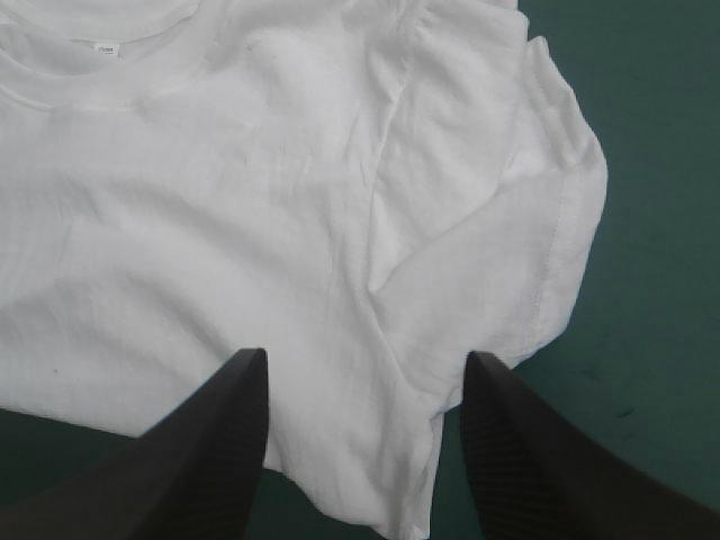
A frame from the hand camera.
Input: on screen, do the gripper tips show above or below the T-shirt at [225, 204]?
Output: In the frame, the gripper tips are below the T-shirt at [225, 204].
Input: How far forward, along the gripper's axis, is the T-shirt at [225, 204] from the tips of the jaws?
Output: About 17.5 cm, forward only.
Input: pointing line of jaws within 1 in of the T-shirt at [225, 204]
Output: no
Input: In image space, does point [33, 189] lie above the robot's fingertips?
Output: Yes.
